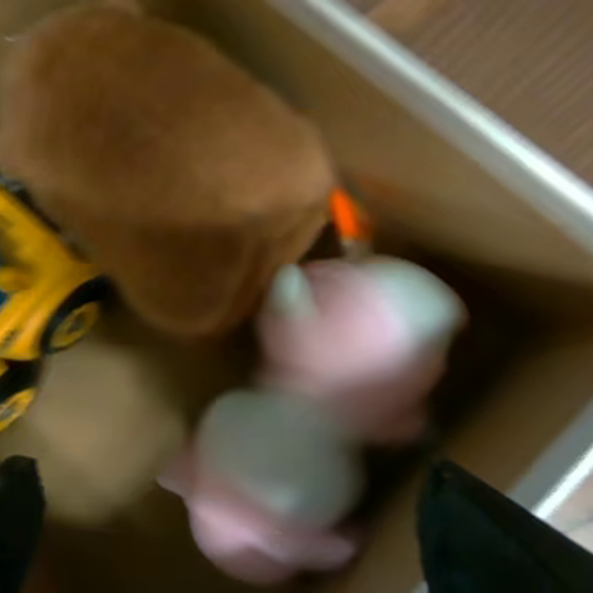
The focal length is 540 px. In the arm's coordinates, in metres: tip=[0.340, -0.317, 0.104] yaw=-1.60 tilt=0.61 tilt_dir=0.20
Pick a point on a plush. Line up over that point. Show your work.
Plush: at (167, 158)
Spot straight below the gripper: (248, 441)
Error right in the picture: about -0.018 m
Error up in the picture: about 0.075 m
Picture right, in the arm's axes = (cos(yaw), sin(yaw)) = (cos(-1.60), sin(-1.60)) = (-0.029, -1.000)
Picture up, in the arm's axes = (-sin(yaw), cos(yaw)) = (1.000, -0.029)
Move = error right * picture right + error up * picture up = -0.018 * (-0.029, -1.000) + 0.075 * (1.000, -0.029) = (0.076, 0.016) m
New position = tip + move = (0.340, -0.317) + (0.076, 0.016) = (0.416, -0.301) m
Length of the move = sqrt(0.076^2 + 0.016^2) = 0.078 m
Lined up before moving (within 0.02 m)? 0.078 >= 0.02, so no
